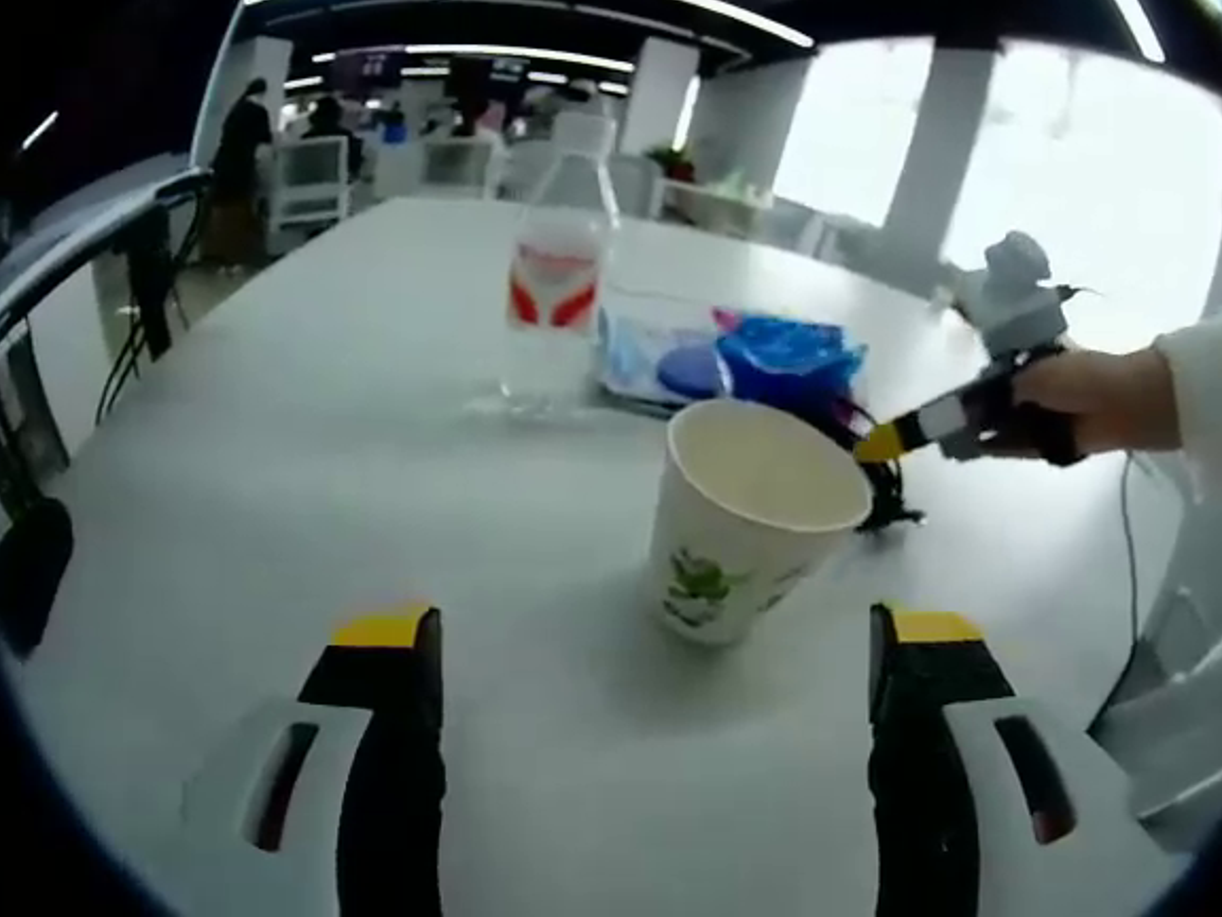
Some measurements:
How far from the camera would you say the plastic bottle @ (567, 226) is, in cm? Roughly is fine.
Around 21cm

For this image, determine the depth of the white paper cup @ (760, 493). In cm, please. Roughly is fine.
Around 18cm

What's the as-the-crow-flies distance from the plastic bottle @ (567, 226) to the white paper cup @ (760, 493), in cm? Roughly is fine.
Around 16cm

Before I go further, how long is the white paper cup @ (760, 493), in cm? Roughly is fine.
Around 9cm

